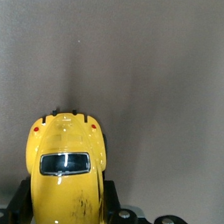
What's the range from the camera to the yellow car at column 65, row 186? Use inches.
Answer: 4.7
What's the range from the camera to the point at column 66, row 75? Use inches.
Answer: 5.6
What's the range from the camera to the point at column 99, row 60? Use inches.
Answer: 5.7
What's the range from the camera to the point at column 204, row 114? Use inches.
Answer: 6.7
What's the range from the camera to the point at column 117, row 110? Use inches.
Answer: 6.1
